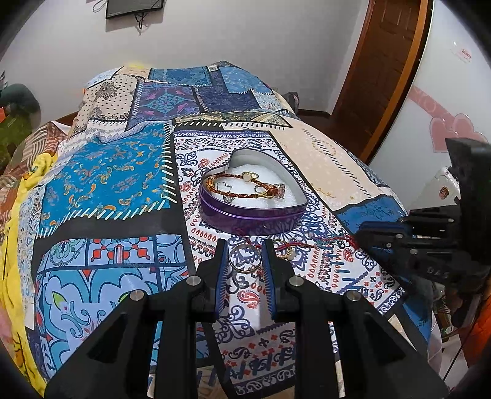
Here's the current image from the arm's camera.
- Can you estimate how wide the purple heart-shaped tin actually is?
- About 10.0 cm.
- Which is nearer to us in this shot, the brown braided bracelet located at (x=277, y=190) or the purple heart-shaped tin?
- The purple heart-shaped tin.
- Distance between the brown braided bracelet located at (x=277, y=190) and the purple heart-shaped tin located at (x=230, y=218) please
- About 5.6 cm.
